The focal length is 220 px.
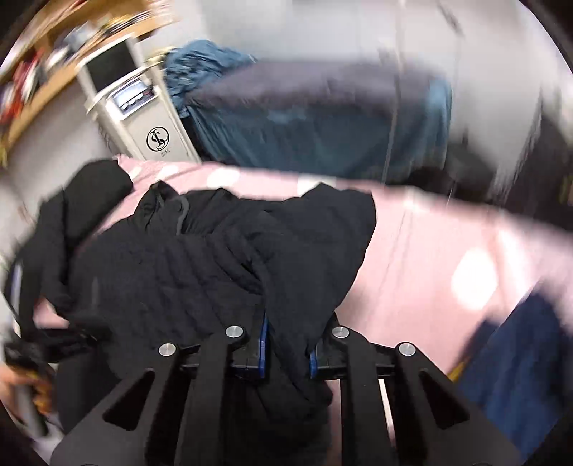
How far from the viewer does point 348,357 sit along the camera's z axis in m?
0.06

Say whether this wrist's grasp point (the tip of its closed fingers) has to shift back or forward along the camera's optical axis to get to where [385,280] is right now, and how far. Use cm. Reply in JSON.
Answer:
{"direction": "forward", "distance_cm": 9.4}

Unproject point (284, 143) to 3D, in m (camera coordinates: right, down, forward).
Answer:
(-0.003, -0.400, 0.921)

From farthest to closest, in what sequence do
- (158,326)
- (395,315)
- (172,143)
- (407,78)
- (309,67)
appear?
(172,143)
(309,67)
(407,78)
(395,315)
(158,326)

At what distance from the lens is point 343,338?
7.4 centimetres

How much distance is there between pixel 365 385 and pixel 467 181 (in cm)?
86.7

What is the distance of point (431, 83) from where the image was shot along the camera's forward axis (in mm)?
488

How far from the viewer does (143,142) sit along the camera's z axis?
0.86 m

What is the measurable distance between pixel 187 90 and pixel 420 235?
5.168ft

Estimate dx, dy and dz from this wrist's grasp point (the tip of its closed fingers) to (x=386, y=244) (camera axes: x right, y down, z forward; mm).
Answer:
(123, -24, 121)

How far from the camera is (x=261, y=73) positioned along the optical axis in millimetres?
935

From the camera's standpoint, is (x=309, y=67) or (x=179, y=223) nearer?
(x=179, y=223)

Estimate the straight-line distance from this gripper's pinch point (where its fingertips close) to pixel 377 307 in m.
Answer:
0.13

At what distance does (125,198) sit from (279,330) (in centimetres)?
53.4

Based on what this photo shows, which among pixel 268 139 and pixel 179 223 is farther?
pixel 268 139

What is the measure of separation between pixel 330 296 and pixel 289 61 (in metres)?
1.46

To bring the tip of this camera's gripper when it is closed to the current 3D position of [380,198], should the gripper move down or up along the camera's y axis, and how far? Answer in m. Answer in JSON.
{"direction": "up", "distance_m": 0.089}

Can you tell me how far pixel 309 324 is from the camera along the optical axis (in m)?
0.08

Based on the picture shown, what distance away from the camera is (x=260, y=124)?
0.93m

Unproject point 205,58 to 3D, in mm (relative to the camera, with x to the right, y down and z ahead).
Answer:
(-542, -1181, 1051)

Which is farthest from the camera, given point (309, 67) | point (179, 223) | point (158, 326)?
point (309, 67)

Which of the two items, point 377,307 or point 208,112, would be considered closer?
point 377,307

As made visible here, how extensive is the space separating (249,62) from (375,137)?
132.5 centimetres

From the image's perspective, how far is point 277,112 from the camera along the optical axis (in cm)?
79.2

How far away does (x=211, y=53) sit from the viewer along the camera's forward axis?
3.485ft

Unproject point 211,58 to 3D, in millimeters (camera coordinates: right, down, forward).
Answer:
(-506, -1193, 1074)

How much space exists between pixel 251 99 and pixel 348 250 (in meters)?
0.94
